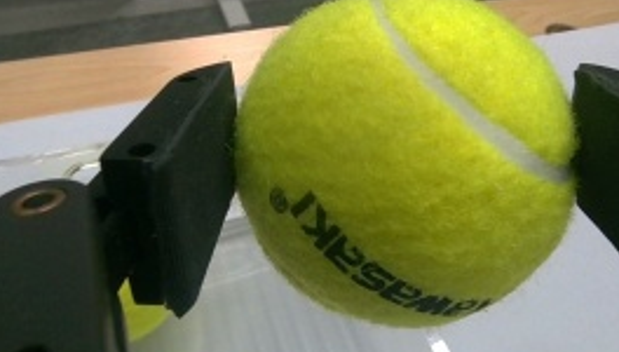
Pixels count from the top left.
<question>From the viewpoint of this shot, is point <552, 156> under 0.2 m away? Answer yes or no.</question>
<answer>yes</answer>
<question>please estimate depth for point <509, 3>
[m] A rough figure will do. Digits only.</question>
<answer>0.55</answer>
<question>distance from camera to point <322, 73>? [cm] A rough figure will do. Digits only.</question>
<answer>9</answer>
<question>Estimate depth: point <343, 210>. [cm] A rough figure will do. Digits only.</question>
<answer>9</answer>
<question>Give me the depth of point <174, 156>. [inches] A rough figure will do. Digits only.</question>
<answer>3</answer>
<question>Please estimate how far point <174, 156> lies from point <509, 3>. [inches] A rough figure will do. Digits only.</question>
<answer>22</answer>
